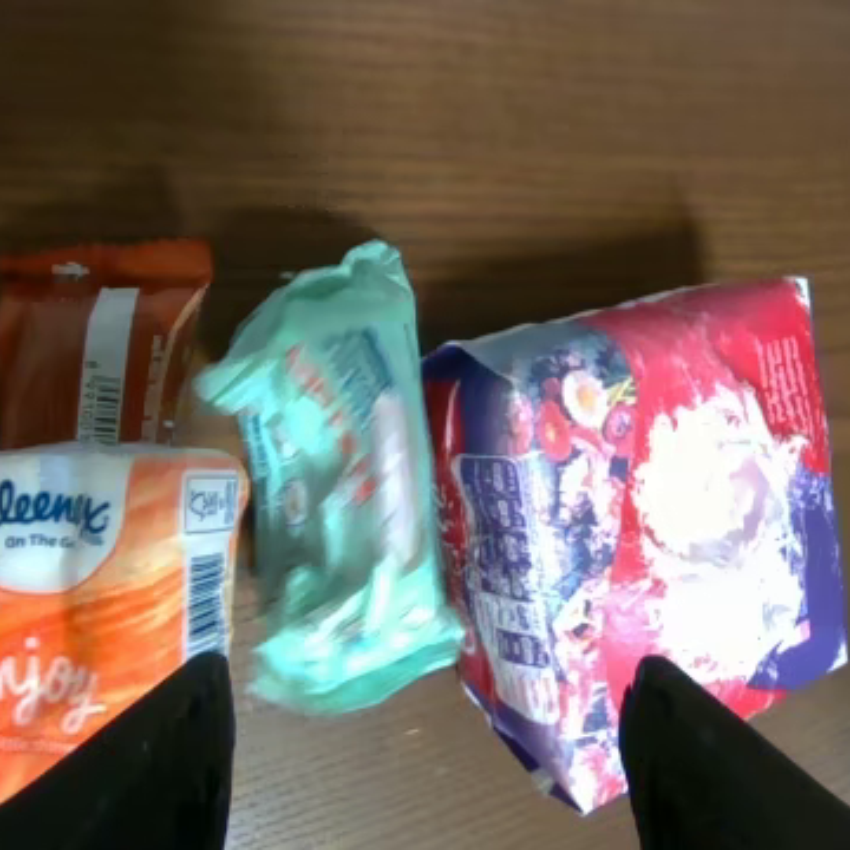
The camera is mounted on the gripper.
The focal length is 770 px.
### Break down the path from the hand to the teal pack located at [315, 381] into its three gripper-frame parts.
Options: 1.0 inches right / 0.1 inches up / 3.8 inches forward | 1.0 inches left / 0.1 inches up / 3.8 inches forward
1.0 inches left / 0.1 inches up / 3.8 inches forward

### which way to nudge the arm for the purple-and-red pack located at [631, 421], left or right
Options: right | left
right

### Determine if the orange packet located at [83, 530] is positioned left of the end effector.
Options: No | Yes
Yes

